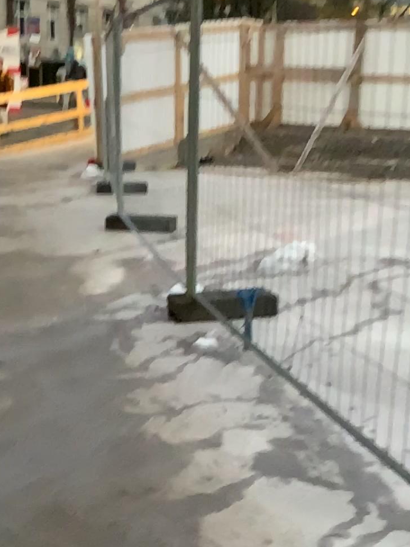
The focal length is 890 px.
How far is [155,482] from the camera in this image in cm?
330

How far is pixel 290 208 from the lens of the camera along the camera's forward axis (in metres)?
4.01

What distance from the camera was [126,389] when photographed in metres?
4.24

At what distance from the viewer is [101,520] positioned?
9.87 feet

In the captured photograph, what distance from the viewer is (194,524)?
300 centimetres

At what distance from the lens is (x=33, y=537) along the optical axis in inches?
113

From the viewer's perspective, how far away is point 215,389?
424cm

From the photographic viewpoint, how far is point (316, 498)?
10.5 ft

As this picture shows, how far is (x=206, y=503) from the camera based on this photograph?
3.15 m
